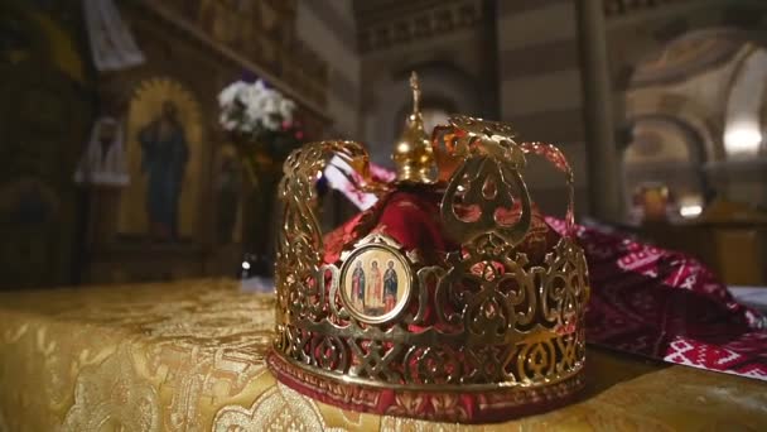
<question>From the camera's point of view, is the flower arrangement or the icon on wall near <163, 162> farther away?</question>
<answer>The icon on wall, by depth.</answer>
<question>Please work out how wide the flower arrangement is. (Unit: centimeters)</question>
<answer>I'd say 24 centimetres.</answer>
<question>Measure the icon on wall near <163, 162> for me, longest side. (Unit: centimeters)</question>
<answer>It's 108 centimetres long.</answer>
